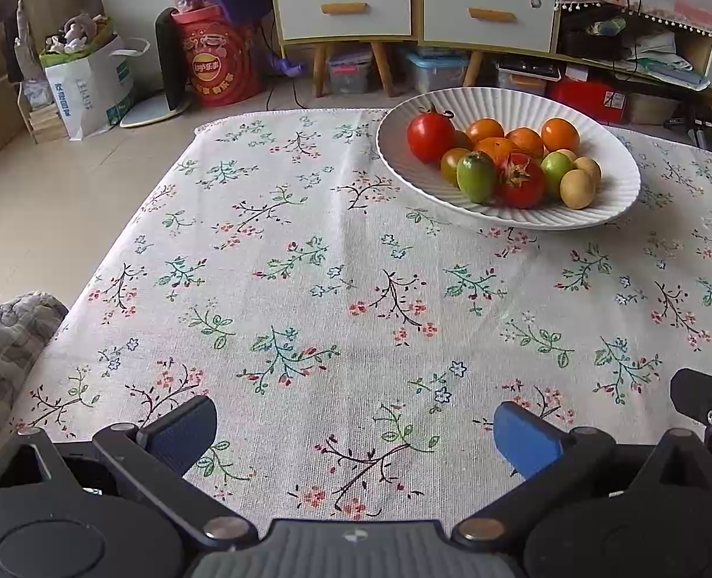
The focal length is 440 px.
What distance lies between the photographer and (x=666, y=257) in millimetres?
277

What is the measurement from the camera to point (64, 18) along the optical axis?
1.109 metres

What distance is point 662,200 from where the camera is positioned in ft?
1.074

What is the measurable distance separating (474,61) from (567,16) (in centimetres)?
31.2

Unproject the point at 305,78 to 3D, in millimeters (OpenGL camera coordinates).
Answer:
(-169, 704, -1321)

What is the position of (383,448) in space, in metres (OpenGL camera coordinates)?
(0.014, -0.078, -0.202)

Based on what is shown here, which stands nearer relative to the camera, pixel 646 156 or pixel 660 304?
pixel 660 304

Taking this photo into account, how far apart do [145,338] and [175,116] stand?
1.264 meters

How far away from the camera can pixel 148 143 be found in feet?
3.829

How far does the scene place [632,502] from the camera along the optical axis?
57mm

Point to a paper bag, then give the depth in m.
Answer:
(92, 85), 1.146 m

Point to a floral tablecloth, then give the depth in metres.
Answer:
(344, 277), 0.278 metres

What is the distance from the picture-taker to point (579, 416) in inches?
7.97

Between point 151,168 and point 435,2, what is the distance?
0.884 metres

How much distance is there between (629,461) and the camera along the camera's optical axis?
76 millimetres

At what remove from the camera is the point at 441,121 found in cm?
30.1

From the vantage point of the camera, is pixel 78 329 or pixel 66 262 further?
pixel 66 262

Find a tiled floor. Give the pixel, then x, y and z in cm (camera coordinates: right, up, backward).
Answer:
(7, 195), at (-122.2, 34.3, -113.5)

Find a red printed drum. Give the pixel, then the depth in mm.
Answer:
(220, 59), 1159 mm

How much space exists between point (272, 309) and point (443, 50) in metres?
1.158

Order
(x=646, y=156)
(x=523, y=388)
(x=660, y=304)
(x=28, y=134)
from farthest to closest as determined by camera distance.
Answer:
(x=28, y=134) > (x=646, y=156) > (x=660, y=304) > (x=523, y=388)
